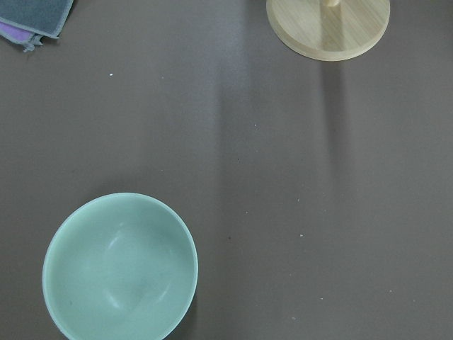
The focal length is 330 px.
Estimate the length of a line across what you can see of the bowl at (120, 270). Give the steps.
Physical span ≈ 13.5 cm
Edge pixels: (43, 266), (197, 266)
Span in the image = 197 - 43 = 154 px
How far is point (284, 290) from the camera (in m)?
0.330
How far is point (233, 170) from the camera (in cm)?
36.1
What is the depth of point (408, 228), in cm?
34.3
